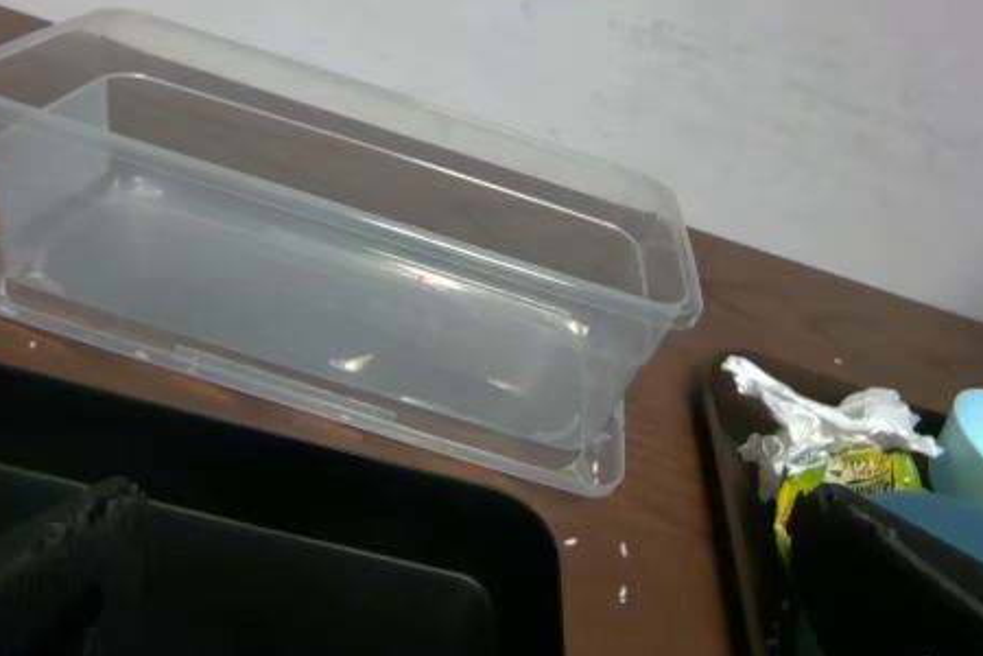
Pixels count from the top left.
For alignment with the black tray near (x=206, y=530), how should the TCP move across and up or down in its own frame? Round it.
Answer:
Left: 10 cm and down: 13 cm.
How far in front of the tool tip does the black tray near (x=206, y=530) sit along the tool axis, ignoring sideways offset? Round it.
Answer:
12 cm.
